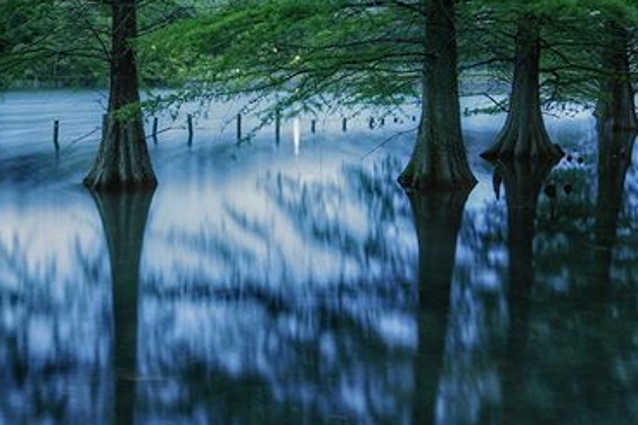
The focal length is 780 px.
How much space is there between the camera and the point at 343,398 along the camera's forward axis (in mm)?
6537

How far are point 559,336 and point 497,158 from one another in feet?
59.8

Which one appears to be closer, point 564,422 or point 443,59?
point 564,422

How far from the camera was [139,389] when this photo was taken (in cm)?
668

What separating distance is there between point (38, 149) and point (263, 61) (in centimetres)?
1672

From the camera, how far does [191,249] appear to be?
1285cm

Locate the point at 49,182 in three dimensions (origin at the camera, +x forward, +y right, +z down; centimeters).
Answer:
(2075, -734, -82)

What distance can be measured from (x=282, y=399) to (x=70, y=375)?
78.8 inches

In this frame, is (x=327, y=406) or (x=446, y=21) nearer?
(x=327, y=406)

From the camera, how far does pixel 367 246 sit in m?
13.1

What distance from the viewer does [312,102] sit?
18.0 metres

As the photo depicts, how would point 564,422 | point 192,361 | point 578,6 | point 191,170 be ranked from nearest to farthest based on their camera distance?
point 564,422 < point 192,361 < point 578,6 < point 191,170

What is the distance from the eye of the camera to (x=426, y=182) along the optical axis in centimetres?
1899

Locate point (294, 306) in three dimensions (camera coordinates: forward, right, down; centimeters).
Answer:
(951, -30, 113)

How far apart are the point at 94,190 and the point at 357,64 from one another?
6941mm

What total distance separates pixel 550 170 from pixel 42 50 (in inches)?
574

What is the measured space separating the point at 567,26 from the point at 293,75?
306 inches

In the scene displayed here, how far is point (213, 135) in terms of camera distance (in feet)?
123

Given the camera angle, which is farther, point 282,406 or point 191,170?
point 191,170

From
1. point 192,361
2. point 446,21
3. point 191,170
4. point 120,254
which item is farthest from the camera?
point 191,170

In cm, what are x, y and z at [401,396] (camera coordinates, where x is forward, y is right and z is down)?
(661, 68, 152)

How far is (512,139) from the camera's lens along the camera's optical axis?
1028 inches

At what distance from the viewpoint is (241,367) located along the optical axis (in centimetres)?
733
